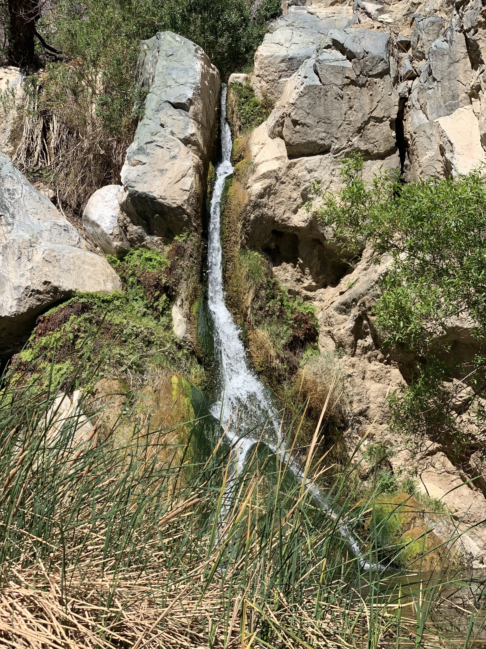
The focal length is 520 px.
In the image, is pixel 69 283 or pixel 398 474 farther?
pixel 69 283

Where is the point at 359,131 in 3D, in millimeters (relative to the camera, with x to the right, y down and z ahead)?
(2091, -3467, 9312)

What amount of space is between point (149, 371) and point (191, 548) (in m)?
6.13

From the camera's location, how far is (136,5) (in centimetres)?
1295

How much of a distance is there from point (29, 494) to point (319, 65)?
9.43 metres

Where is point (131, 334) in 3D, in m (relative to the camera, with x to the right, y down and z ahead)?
(-1.86, 0.16, 8.62)

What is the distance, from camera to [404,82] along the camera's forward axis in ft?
31.5

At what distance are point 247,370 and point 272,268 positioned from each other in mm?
2258

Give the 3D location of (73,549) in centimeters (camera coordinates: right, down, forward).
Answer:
(-62, 83, 190)

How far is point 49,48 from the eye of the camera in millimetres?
13398

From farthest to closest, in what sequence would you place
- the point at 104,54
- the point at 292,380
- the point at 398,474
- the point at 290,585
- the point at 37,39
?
the point at 37,39
the point at 104,54
the point at 292,380
the point at 398,474
the point at 290,585

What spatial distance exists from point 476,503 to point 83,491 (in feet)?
22.8

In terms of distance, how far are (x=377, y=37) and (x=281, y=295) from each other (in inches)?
200

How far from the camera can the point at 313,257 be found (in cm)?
983

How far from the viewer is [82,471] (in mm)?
2332

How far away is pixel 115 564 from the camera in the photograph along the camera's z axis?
6.32 feet

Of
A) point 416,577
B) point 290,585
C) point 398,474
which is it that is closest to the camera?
point 290,585

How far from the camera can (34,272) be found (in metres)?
8.70

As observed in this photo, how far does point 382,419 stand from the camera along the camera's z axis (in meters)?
8.23

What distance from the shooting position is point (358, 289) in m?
8.41

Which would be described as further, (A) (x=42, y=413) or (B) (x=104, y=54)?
(B) (x=104, y=54)

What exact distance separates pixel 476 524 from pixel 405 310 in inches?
197

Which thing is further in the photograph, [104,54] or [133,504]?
[104,54]
